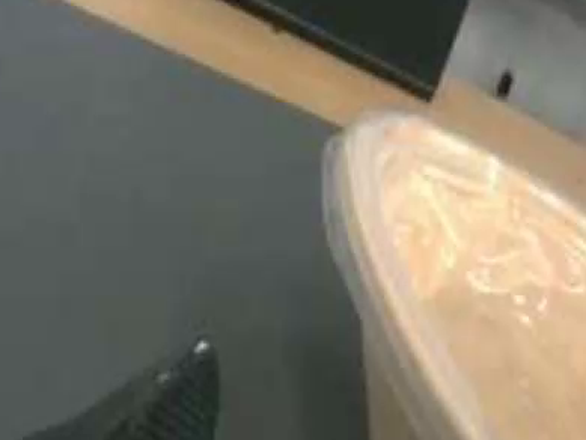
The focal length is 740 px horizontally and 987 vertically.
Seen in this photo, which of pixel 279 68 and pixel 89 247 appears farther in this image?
pixel 279 68

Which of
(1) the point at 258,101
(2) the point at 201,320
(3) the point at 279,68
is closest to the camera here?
(2) the point at 201,320

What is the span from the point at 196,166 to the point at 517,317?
0.158 meters

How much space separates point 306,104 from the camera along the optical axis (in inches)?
17.81

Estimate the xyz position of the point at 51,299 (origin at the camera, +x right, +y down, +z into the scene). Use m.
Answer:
(-0.067, 0.017, 0.228)

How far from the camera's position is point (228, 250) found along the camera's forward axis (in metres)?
0.288

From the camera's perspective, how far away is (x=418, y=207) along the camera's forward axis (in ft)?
0.750

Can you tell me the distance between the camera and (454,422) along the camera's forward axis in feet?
0.429

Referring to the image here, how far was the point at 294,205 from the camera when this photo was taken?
0.341 meters

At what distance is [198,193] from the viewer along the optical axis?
0.311 meters

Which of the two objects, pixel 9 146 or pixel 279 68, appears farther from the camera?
pixel 279 68

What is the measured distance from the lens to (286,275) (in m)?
0.294

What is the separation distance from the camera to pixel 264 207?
32.7cm

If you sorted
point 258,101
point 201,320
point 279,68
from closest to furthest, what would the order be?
point 201,320 < point 258,101 < point 279,68

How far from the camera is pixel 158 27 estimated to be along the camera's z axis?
43.5cm

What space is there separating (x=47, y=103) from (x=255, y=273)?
9.7 cm

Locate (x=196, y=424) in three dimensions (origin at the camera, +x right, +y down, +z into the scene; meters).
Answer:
(-0.014, 0.023, 0.114)

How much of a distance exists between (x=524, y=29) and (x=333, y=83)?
8.125 ft

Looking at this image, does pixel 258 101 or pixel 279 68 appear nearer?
pixel 258 101

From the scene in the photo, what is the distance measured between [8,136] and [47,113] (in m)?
0.025

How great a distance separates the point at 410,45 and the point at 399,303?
1.430 ft

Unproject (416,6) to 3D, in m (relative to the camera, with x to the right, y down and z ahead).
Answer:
(0.095, -0.121, 0.555)

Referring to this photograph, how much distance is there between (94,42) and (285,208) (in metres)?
0.114
